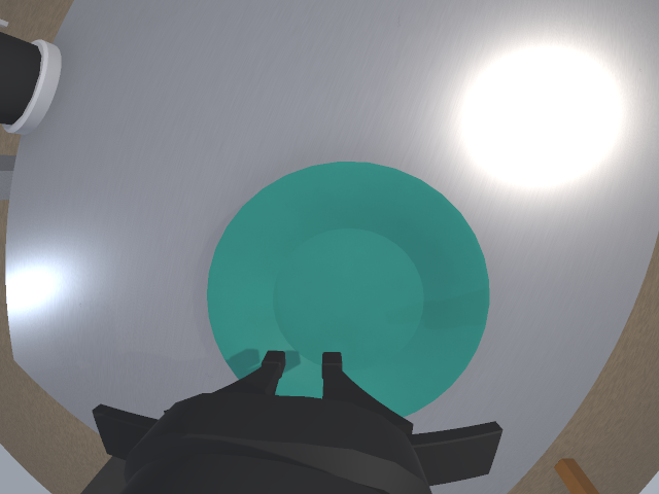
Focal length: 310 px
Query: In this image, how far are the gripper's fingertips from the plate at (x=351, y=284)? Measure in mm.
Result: 49mm.
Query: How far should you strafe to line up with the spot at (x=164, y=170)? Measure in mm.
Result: 91mm left.
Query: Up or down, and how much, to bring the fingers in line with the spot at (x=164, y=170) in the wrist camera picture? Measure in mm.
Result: 104mm up.
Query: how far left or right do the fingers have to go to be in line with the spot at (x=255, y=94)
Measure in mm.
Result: 30mm left.
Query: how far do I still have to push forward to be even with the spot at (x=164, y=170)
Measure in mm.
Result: 26mm.
